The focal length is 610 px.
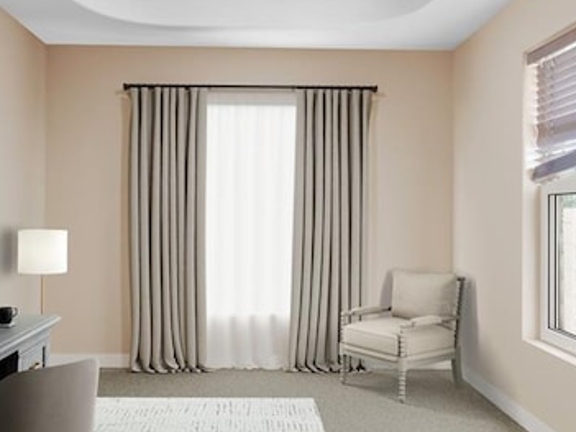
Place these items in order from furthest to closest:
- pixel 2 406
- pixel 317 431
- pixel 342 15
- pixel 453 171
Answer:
1. pixel 453 171
2. pixel 342 15
3. pixel 317 431
4. pixel 2 406

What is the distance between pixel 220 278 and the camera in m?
5.15

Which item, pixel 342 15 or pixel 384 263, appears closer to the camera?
pixel 342 15

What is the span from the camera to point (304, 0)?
4484mm

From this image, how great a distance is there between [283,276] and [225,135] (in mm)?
1281

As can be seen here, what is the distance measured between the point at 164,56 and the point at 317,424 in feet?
10.3

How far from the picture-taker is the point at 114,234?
5.08 meters

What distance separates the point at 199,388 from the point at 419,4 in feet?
10.4

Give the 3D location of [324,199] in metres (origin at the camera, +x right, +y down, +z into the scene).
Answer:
(0.29, -0.14, 5.11)

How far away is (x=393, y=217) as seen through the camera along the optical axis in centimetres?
528

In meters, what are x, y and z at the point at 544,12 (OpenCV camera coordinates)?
(1.48, -1.18, 3.63)

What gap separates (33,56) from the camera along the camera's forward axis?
472 cm

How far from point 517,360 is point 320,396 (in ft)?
4.42

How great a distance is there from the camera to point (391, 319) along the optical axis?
4920mm

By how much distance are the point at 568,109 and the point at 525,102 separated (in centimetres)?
44

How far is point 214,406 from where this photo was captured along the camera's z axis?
13.6ft

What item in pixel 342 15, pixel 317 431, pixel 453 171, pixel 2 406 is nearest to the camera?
pixel 2 406

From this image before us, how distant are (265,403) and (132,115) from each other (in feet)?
8.32

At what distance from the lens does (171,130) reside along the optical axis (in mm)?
4985

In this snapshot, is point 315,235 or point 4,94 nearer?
point 4,94

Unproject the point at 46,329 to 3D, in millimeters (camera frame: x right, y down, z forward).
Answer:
(-1277, 598, 3200)

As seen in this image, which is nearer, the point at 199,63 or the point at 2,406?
the point at 2,406

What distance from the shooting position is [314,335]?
16.7 ft
